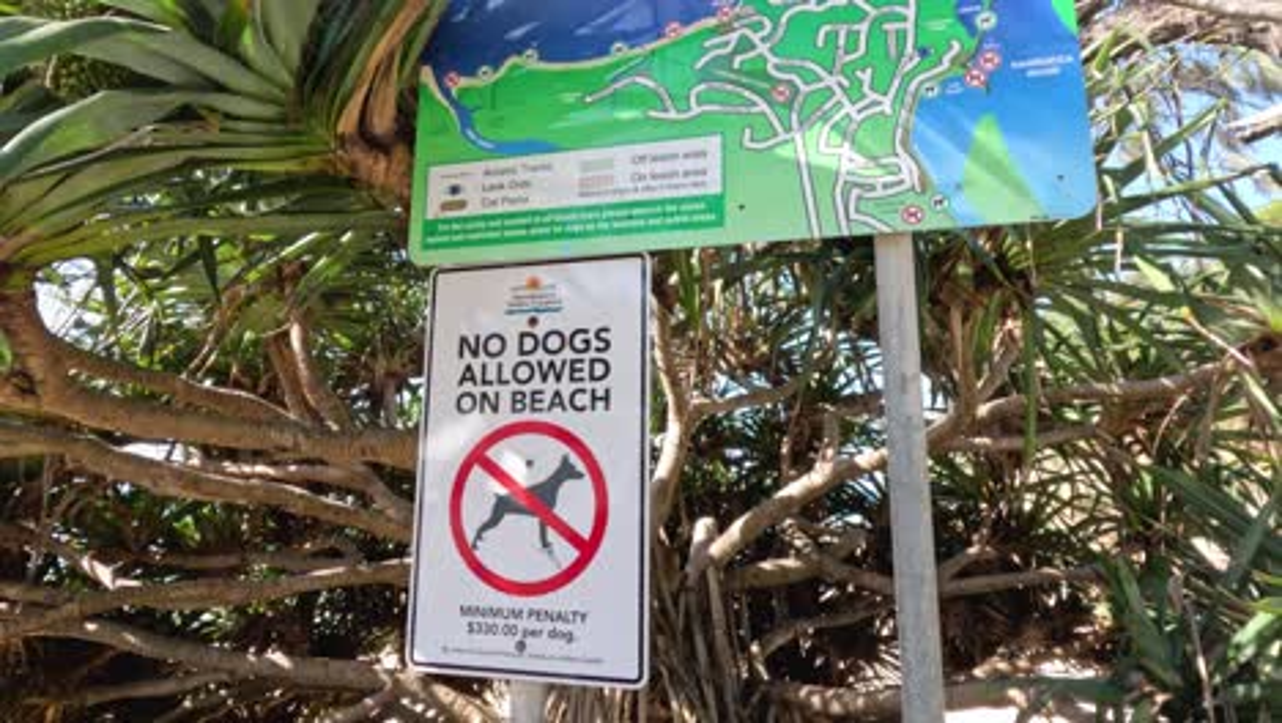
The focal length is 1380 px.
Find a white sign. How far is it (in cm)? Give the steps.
Position in the image: (535, 477)
Edge pixels: (524, 675), (546, 264)
Span in pixels = √((546 − 524)² + (675 − 264)²) = 412 px
Real span ≈ 60.0 cm
Distance from the camera = focal length × real span / span in pixels = 1380 × 60.0 / 412 = 201.0 cm
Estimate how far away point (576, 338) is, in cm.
203.7
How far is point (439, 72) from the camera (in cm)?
226.0
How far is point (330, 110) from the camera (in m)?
2.276
